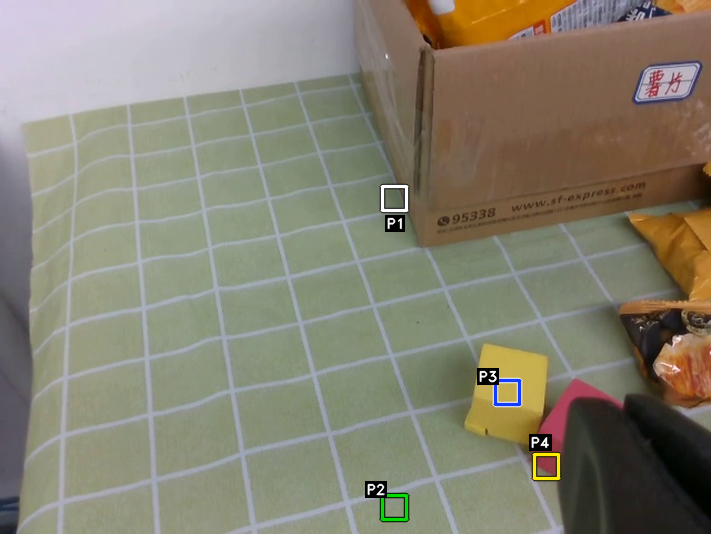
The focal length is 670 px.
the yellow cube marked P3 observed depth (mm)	365
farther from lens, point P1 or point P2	point P1
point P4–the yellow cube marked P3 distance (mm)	47
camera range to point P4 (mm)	369
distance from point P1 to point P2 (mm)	248
